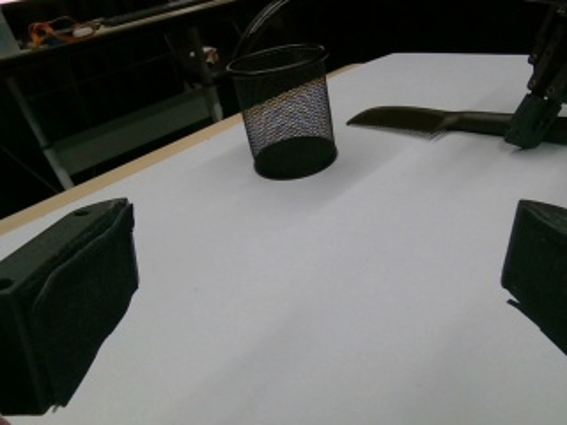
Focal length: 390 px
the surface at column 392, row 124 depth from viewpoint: 404 mm.
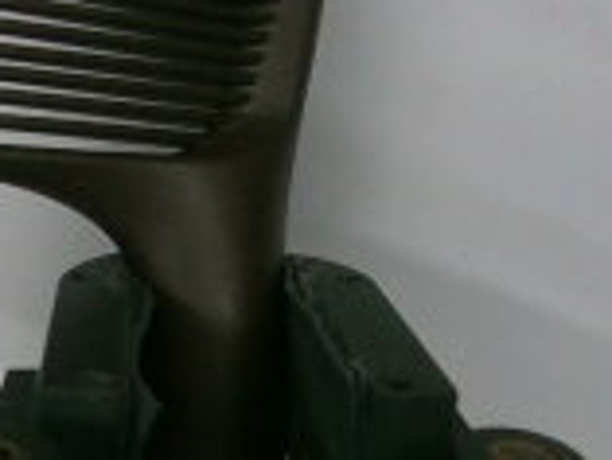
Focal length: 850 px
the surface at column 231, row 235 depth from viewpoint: 84 mm.
